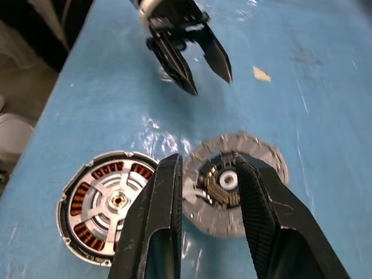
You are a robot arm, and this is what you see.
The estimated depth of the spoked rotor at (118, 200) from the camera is 7.4 in.
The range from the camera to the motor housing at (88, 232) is 6.8 in.
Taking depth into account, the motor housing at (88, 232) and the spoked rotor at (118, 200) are 1.3 in apart.
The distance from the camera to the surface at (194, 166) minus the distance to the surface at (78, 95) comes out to -3.8 in.
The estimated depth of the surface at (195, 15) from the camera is 9.4 in.
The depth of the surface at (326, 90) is 14.1 in.
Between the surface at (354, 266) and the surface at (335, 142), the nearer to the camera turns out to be the surface at (354, 266).
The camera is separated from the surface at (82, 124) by 10.5 in.
